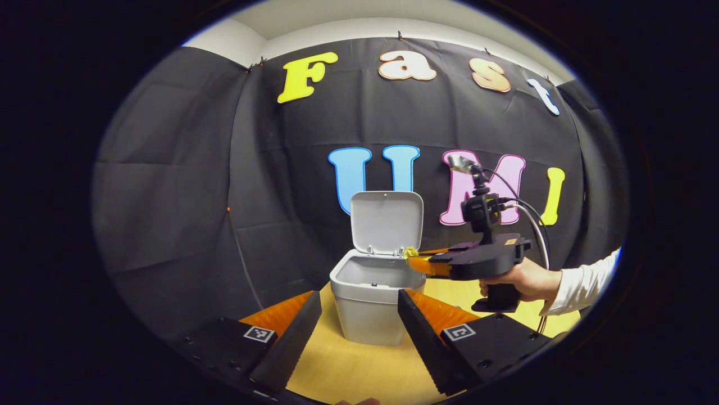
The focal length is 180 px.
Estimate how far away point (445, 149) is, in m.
0.569
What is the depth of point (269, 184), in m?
0.710
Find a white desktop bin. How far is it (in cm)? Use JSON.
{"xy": [371, 273], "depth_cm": 53.1}
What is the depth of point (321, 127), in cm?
63.7
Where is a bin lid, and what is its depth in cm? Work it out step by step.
Location: (388, 211)
Endpoints: (351, 222), (422, 222)
Apparent size = 422 - 351 = 71 px
Actual size ≈ 19.5 cm
Depth = focal length · actual size / apparent size = 180 · 19.5 / 71 = 49.4 cm
